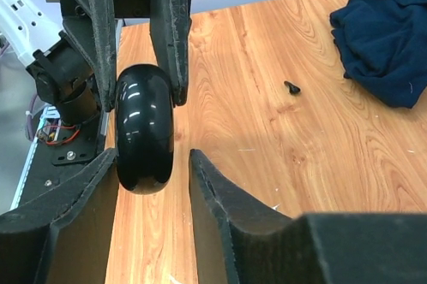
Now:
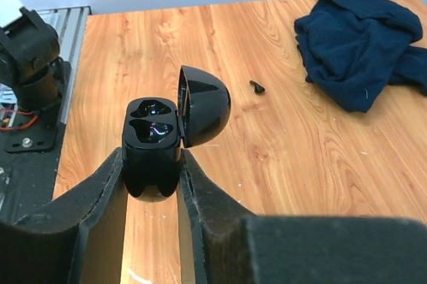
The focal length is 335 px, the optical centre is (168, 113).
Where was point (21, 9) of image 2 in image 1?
[60, 33]
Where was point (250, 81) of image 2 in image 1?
[285, 82]
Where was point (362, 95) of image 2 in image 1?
[406, 89]
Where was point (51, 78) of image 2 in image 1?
[89, 92]
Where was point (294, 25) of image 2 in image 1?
[330, 18]
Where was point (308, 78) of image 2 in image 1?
[346, 74]
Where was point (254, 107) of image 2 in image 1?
[289, 108]
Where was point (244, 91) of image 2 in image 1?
[279, 93]
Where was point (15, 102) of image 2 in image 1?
[58, 117]
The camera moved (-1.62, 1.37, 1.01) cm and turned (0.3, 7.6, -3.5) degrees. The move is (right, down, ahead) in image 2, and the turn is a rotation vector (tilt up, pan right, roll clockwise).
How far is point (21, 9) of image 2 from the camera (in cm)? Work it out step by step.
Same point in image 1: (60, 33)
Lens distortion: small
With the camera's turn undone = (60, 33) rotated by (-0.3, -7.6, 3.5) degrees = (14, 22)
Disparity in y = 22 − 9 = 13 px
Pixels from centre = 22 − 113 = -91 px
Depth = (focal length × move down − pixels from centre × move ahead) ÷ disparity = (335 × 1.37 − (-91) × 1.01) ÷ 13 = (458.95 − (-91.91)) ÷ 13 = 550.86 ÷ 13 = 42.4 cm
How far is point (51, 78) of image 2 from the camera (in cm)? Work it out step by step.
Same point in image 1: (89, 92)
Lens distortion: small
With the camera's turn undone = (89, 92) rotated by (-0.3, -7.6, 3.5) degrees = (42, 87)
Disparity in x = 42 − 51 = -9 px, too small to triangulate
Estimated depth ≈ 49.5 cm
